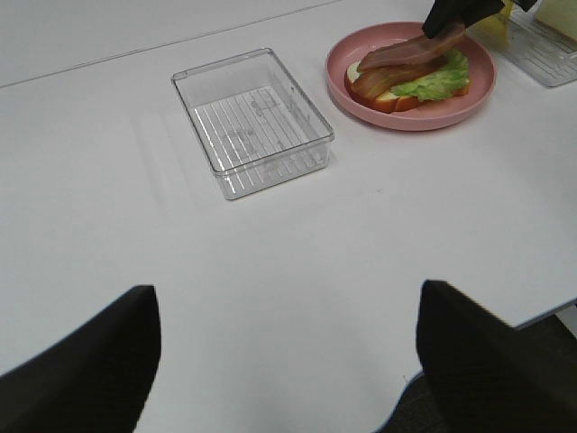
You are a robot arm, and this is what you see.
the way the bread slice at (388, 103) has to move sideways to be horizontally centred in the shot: left.
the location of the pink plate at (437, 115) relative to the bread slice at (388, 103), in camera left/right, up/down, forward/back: 2 inches right, 1 inch down and 0 inches forward
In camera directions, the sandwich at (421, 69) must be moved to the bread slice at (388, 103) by 2 inches left, 2 inches down and 1 inch back.
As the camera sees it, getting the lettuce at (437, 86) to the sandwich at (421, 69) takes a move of 1 inch left, 1 inch up and 0 inches forward.
